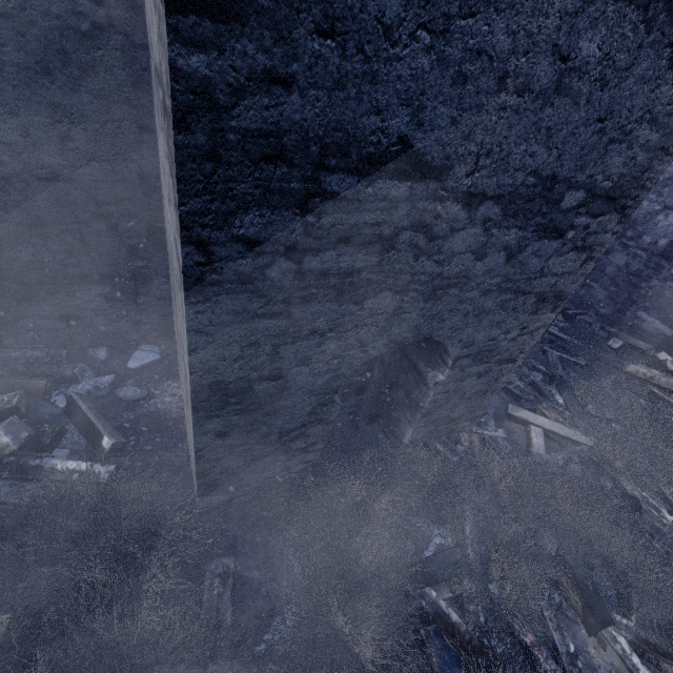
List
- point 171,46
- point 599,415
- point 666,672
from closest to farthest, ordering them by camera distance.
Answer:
point 171,46 → point 666,672 → point 599,415

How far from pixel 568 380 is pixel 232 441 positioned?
231 inches

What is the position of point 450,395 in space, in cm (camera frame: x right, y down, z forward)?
(122, 64, 360)

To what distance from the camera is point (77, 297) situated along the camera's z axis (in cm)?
381

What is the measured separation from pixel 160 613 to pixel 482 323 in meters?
3.26

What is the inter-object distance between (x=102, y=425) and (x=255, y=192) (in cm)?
310

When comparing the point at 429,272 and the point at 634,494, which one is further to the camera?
the point at 634,494

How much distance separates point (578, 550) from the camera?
134 inches

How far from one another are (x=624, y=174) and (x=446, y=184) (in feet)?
5.20

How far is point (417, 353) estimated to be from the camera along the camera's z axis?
352 cm

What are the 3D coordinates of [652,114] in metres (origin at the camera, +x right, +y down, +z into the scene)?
(1.99, -1.40, 2.12)

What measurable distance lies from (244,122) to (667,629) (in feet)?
16.3

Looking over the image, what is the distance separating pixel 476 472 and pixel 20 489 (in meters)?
4.33

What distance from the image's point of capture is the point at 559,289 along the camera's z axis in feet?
10.1

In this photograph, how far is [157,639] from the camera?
7.50ft

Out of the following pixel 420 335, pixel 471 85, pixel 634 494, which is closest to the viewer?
pixel 471 85

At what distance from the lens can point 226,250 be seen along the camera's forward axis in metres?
1.56

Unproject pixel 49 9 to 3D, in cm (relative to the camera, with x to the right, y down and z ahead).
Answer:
(-210, -239, 247)

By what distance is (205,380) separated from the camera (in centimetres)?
202

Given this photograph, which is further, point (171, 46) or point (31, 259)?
point (31, 259)

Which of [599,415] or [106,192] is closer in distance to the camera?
[106,192]

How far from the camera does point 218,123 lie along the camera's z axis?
48.6 inches

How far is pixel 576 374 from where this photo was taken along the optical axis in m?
6.20
